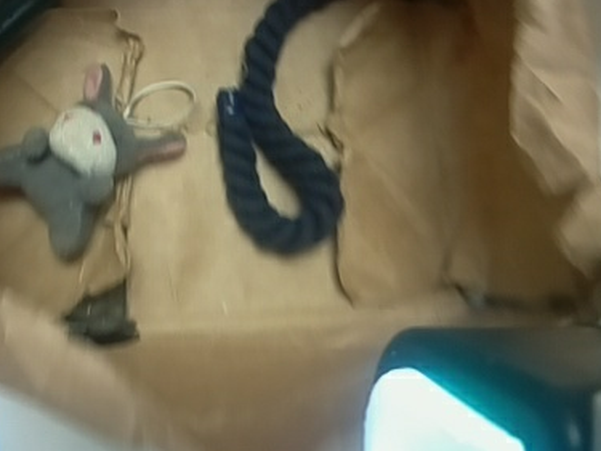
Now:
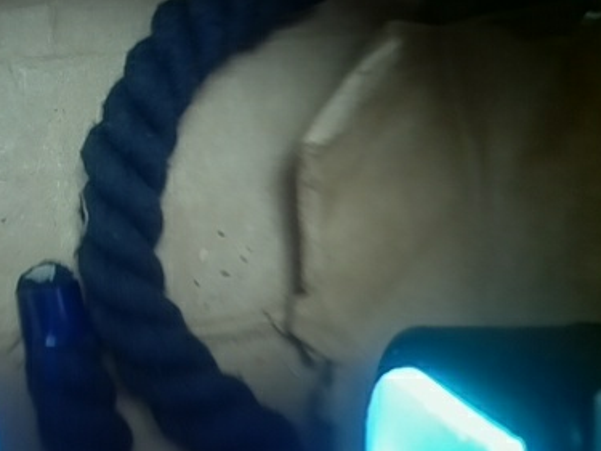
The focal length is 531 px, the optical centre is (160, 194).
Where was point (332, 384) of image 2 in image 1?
[344, 156]
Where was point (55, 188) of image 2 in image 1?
[229, 62]
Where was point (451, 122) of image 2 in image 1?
[413, 47]
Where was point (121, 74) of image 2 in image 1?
[262, 16]
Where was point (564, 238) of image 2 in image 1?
[465, 103]
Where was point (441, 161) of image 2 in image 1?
[407, 65]
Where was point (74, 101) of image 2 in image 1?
[239, 27]
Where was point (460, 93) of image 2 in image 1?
[419, 34]
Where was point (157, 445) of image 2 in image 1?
[265, 168]
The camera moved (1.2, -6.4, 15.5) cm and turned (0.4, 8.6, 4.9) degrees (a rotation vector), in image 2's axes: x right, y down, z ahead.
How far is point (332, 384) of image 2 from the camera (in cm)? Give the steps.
Same point in image 1: (344, 156)
Lens distortion: small
Without the rotation = (344, 156) rotated by (-0.4, -8.6, -4.9) degrees = (255, 149)
Parallax in y = 149 - 384 = -235 px
Pixels from centre = 149 - 194 = -45 px
Depth = (focal length * move down - pixels from centre * move ahead) / parallax = (531 * (-6.4) - (-45) * 15.5) / (-235) = (-3398.4 - (-697.5)) / (-235) = -2700.9 / (-235) = 11.5 cm
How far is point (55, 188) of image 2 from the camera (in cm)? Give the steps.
Same point in image 1: (229, 62)
Lens distortion: small
Without the rotation = (229, 62) rotated by (-0.4, -8.6, -4.9) degrees = (138, 65)
Parallax in y = 65 - 188 = -123 px
Pixels from centre = 65 - 194 = -129 px
Depth = (focal length * move down - pixels from centre * move ahead) / parallax = (531 * (-6.4) - (-129) * 15.5) / (-123) = (-3398.4 - (-1999.5)) / (-123) = -1398.9 / (-123) = 11.4 cm
